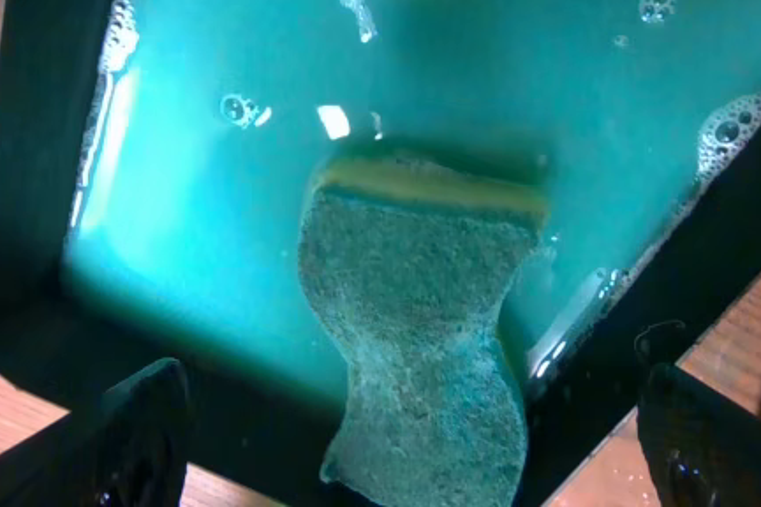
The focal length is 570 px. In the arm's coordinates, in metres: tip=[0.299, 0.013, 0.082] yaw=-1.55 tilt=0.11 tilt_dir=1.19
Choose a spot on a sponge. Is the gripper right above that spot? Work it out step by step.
Sponge: at (420, 233)
Where the gripper would land: (433, 238)
Gap right in the image ≈ -0.003 m
Gap up in the image ≈ 0.001 m
Image right, in the arm's axes = (cos(yaw), sin(yaw)) = (cos(-1.55), sin(-1.55)) = (0.021, -1.000)
Image up, in the arm's axes = (-sin(yaw), cos(yaw)) = (1.000, 0.021)
Move = gap right × image right + gap up × image up = -0.003 × (0.021, -1.000) + 0.001 × (1.000, 0.021) = (0.001, 0.003) m
Target = tip + move = (0.299, 0.013) + (0.001, 0.003) = (0.300, 0.016) m
Distance to move = √(0.001² + 0.003²) = 0.003 m
Lined up (within 0.02 m)? 0.003 < 0.02, so yes
